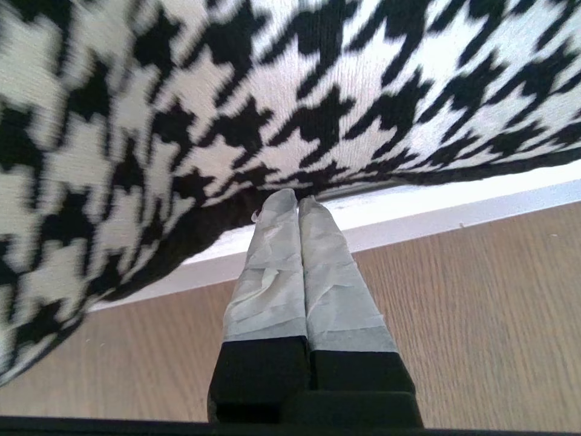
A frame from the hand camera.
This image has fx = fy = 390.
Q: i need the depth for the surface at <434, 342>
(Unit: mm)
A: 316 mm
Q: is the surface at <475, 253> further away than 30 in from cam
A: no
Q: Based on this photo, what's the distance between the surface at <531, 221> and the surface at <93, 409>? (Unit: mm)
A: 369 mm
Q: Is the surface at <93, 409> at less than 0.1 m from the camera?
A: no
